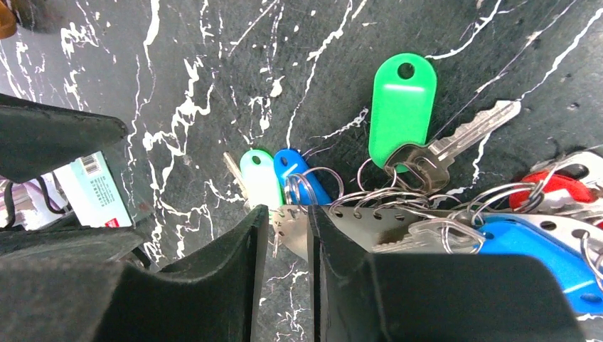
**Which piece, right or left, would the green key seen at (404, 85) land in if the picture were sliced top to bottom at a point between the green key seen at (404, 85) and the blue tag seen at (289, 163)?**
Right

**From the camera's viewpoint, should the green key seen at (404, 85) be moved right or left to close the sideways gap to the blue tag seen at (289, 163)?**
Left

